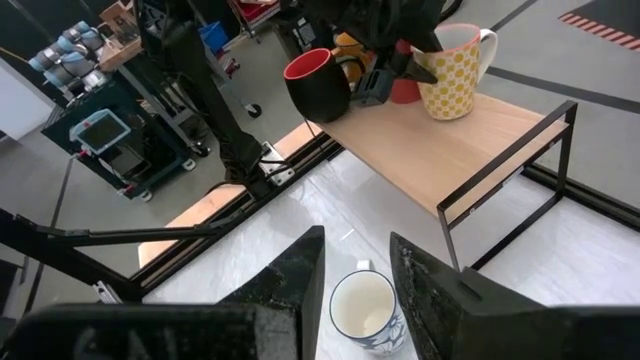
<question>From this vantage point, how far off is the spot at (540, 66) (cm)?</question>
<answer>approx. 186.6 cm</answer>
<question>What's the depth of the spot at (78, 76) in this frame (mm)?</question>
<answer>approx. 2202 mm</answer>
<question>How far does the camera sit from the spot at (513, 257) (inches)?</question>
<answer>approx. 17.9 in</answer>
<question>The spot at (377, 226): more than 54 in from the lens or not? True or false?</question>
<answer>false</answer>
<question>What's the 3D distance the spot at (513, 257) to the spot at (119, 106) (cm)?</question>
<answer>approx. 263.6 cm</answer>
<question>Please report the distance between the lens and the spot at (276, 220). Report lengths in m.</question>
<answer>approx. 0.699 m</answer>
